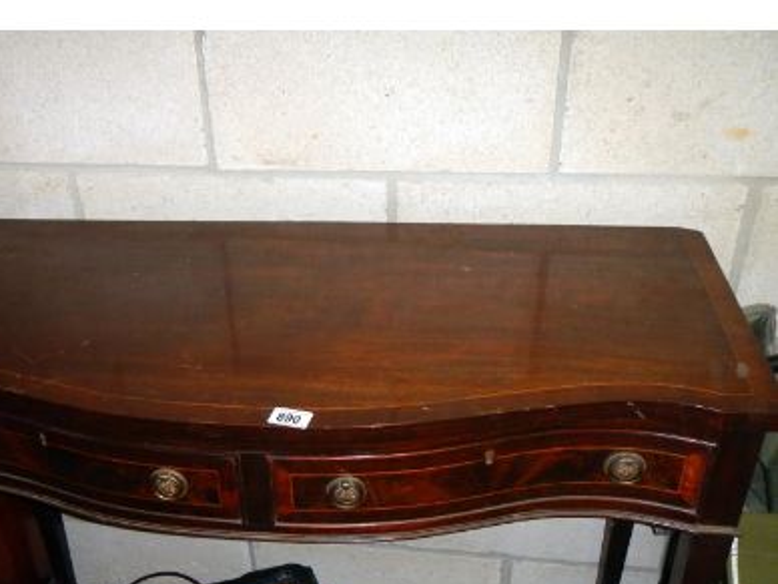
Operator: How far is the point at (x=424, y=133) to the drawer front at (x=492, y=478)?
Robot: 0.45 metres
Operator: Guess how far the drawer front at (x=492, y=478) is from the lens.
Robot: 1.33 metres
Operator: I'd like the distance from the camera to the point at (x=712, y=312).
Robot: 1.39 metres
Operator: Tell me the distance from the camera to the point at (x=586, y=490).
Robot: 1.34 metres
